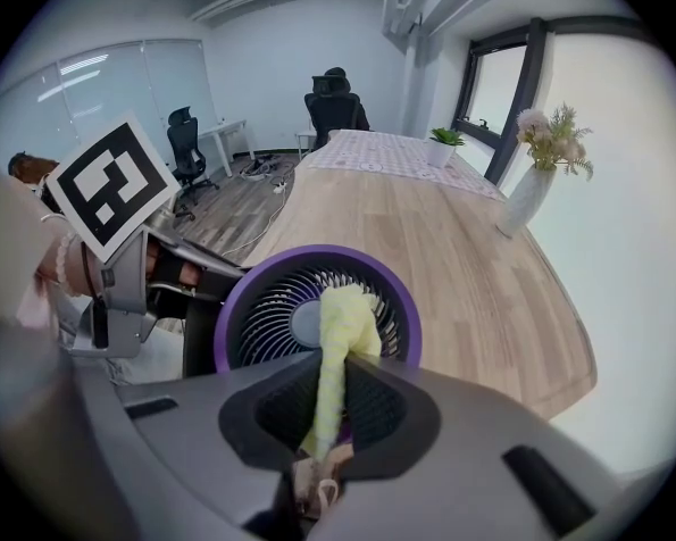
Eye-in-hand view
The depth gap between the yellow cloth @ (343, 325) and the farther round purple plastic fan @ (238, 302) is 24 mm.
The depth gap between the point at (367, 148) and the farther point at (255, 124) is 1647 mm.
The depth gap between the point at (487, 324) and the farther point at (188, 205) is 1637 mm.
